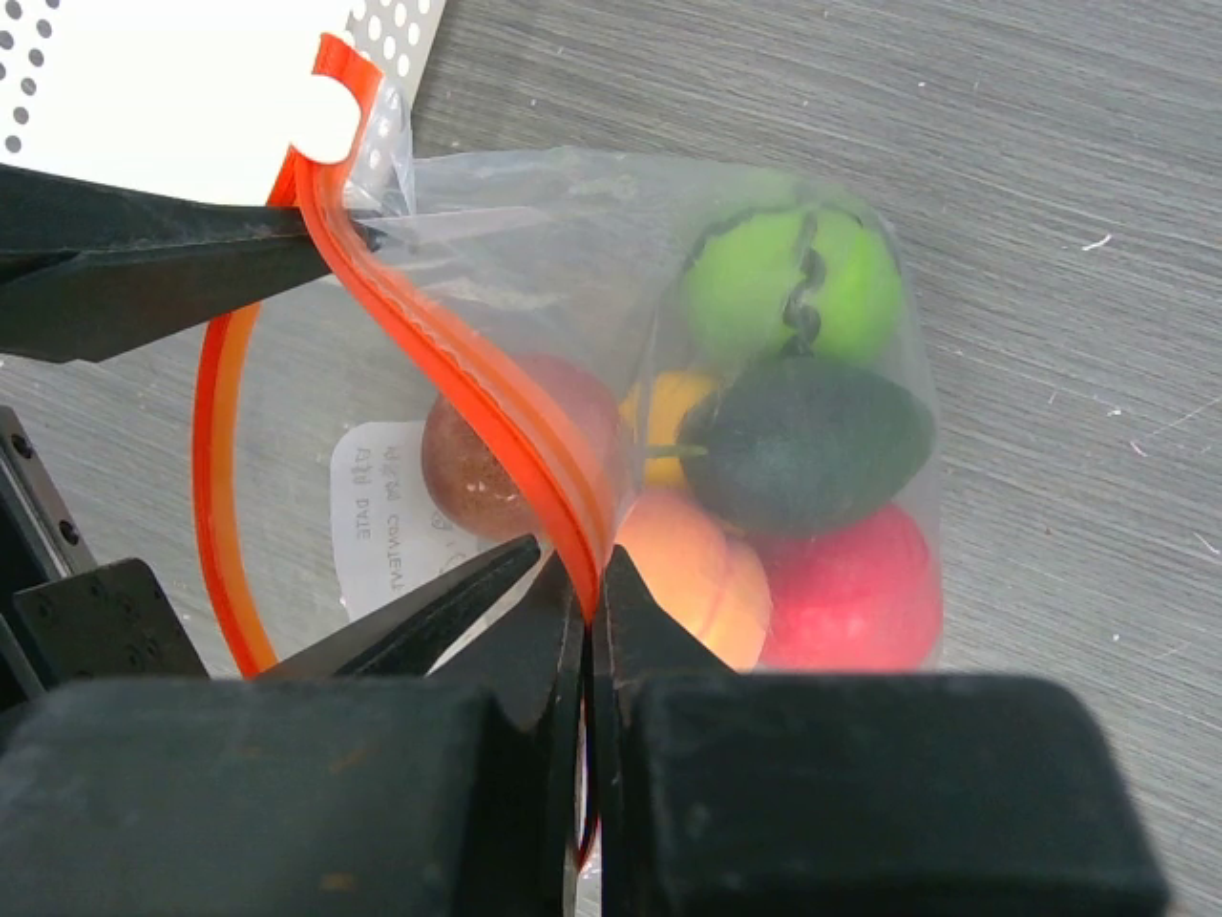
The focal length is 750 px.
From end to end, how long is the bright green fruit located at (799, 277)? about 9.5 cm
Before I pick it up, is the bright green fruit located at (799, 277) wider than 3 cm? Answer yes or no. yes
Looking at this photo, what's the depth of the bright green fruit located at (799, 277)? about 33.1 cm
